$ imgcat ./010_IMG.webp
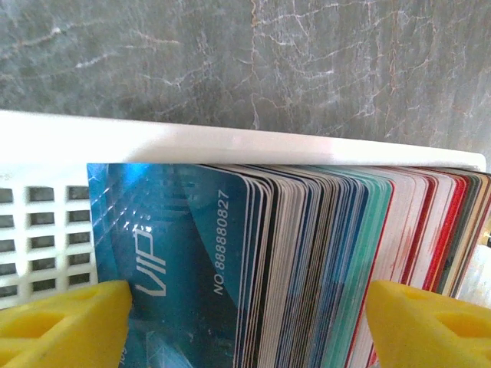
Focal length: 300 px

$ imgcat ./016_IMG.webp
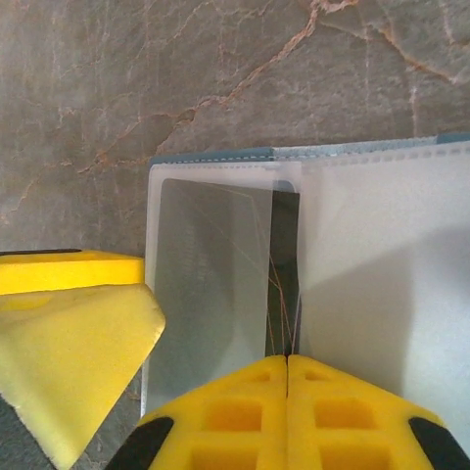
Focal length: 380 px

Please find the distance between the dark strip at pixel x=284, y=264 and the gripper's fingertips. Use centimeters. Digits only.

2.7

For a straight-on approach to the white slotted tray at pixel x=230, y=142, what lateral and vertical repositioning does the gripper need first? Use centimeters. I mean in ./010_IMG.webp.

0.5 to the left, 5.0 up

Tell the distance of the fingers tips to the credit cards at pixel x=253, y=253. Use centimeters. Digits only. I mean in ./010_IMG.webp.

3.1

